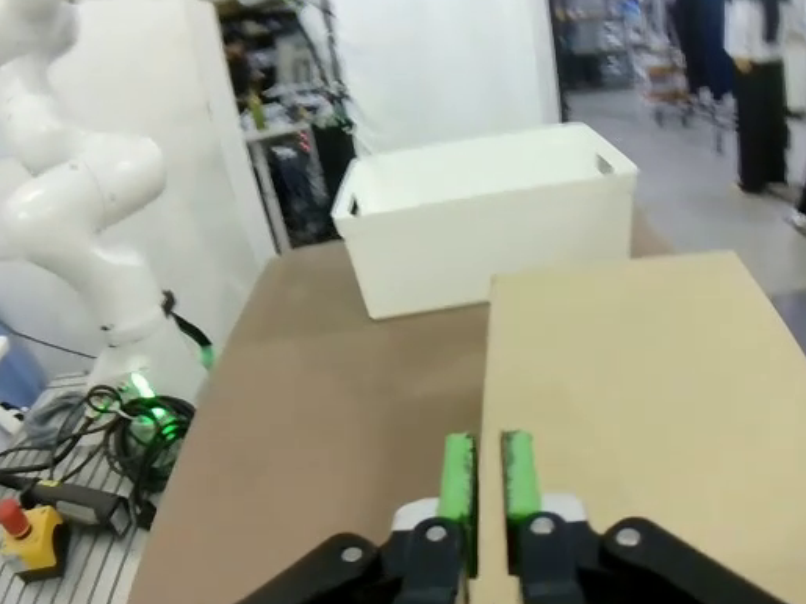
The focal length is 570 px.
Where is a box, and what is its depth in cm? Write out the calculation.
Location: (442, 218)
Opposite edges: (346, 243), (632, 193)
Apparent size = √((632 - 346)² + (243 - 193)²) = 290 px
Physical size ≈ 32.9 cm
Distance = focal length × physical size / apparent size = 570 × 32.9 / 290 = 64.7 cm
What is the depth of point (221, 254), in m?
1.868
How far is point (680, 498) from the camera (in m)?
0.254
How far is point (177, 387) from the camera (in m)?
0.764
